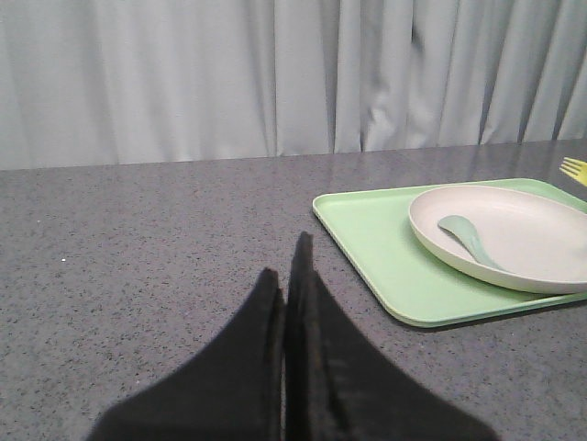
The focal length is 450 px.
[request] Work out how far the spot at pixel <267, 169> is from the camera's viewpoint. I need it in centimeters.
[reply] ~73.7 cm
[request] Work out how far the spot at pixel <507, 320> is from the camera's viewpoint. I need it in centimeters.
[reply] ~40.7 cm
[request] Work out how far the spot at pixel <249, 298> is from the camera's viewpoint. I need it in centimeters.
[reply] ~10.3 cm
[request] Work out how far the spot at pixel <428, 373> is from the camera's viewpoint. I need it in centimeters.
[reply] ~34.5 cm
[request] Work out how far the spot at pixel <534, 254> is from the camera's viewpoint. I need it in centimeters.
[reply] ~50.6 cm
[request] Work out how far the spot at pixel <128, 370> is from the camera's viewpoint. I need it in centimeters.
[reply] ~33.7 cm
